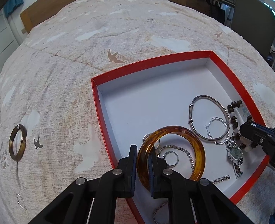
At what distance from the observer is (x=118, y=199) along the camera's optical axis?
0.10m

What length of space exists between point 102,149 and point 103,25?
43.2 centimetres

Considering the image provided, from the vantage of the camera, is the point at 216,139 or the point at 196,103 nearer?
the point at 216,139

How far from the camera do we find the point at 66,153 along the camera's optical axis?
5.13 inches

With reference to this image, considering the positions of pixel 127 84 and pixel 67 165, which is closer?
pixel 67 165

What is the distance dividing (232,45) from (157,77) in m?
0.32

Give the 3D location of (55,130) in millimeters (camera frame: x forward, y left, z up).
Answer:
(145, 121, -26)

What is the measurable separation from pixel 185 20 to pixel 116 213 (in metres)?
0.57

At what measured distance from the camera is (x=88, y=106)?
162mm

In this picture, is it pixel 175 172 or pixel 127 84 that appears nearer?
pixel 175 172

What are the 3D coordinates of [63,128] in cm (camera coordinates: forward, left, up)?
(14.6, 10.6, -2.2)

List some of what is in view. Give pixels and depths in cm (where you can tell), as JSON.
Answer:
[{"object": "beaded silver chain", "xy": [180, 148]}, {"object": "silver watch", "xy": [234, 153], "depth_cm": 11.1}, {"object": "plain silver ring", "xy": [171, 157]}, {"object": "beige quilt", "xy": [81, 44], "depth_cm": 27.8}, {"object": "brown tortoiseshell bangle", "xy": [18, 143]}, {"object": "shallow red box", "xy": [153, 62], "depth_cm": 15.4}]

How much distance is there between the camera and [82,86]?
0.18m

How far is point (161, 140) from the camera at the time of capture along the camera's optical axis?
13.6cm

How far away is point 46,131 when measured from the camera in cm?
14.6

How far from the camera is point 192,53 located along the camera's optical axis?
0.525 ft

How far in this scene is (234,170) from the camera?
0.351ft

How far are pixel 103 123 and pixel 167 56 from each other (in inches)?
4.91
